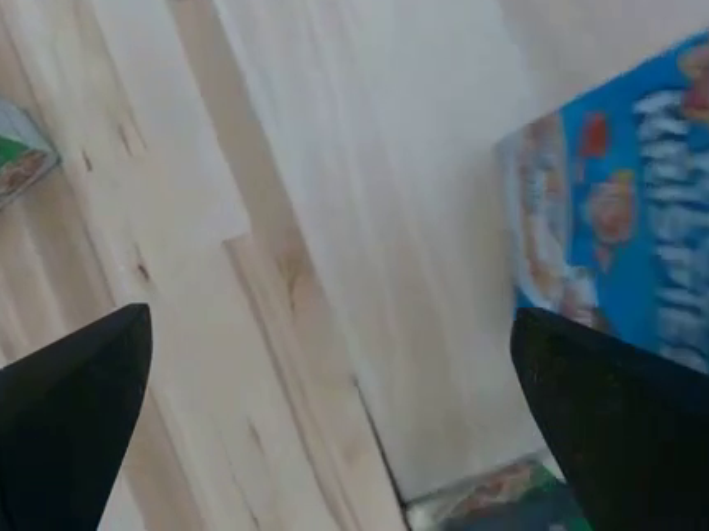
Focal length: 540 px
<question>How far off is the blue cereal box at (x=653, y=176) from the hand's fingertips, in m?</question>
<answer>~0.069 m.</answer>
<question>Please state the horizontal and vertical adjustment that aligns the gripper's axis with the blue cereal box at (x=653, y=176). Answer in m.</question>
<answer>Right: 0.061 m, then up: 0.031 m.</answer>
